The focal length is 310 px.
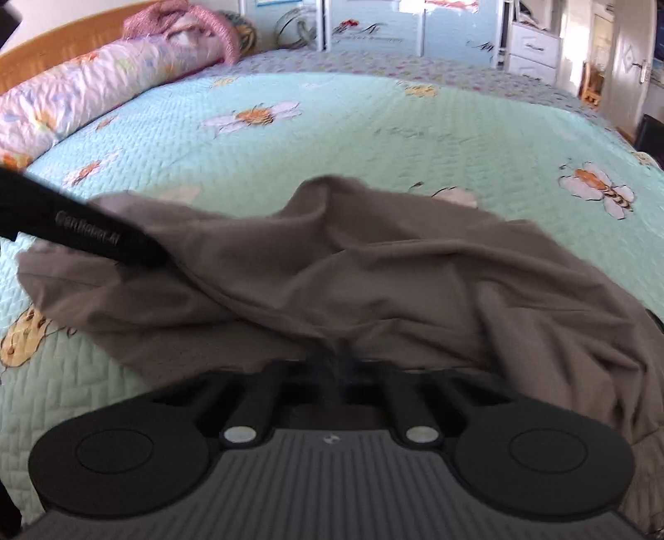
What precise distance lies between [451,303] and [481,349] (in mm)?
29

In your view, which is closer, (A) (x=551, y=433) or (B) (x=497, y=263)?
(A) (x=551, y=433)

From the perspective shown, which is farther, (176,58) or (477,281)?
(176,58)

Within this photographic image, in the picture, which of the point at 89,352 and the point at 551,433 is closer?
the point at 551,433

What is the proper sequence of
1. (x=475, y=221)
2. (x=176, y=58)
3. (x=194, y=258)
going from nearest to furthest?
(x=194, y=258) < (x=475, y=221) < (x=176, y=58)

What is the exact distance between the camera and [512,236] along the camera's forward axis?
0.17 m

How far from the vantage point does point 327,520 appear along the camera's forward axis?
0.04m

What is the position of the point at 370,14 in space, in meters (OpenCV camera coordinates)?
(0.267, -1.851, 1.652)

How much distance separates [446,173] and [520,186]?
9.2 centimetres

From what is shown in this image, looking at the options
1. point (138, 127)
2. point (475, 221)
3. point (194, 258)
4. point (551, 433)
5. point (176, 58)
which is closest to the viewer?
point (551, 433)

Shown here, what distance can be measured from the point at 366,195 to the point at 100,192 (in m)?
0.40

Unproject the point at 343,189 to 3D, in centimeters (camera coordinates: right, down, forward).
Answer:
(0.6, -4.9, 17.8)

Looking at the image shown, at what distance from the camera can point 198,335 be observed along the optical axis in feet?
0.50

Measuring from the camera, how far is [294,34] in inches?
75.27

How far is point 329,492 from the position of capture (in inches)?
1.70

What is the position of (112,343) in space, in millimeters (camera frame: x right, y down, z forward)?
(-138, 45, 154)

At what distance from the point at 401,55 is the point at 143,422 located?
1.47m

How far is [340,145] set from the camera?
14.59 inches

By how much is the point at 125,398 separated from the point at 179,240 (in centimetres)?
10.4

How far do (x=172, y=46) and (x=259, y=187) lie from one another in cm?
115.7

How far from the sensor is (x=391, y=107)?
1.631ft

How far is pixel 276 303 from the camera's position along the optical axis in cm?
14.7

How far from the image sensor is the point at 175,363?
0.15 meters
